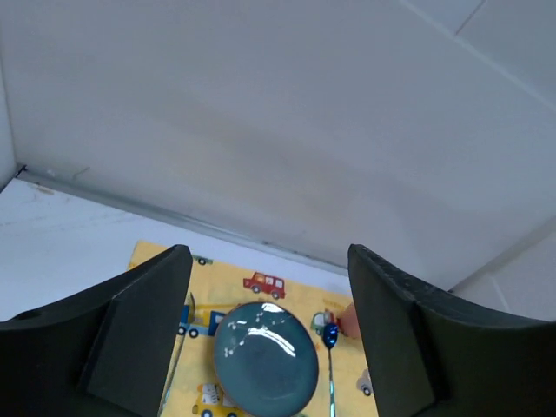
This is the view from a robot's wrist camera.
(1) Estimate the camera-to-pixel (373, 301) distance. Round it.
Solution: 0.11 m
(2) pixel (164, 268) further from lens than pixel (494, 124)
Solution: No
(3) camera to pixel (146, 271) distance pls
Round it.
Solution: 0.11 m
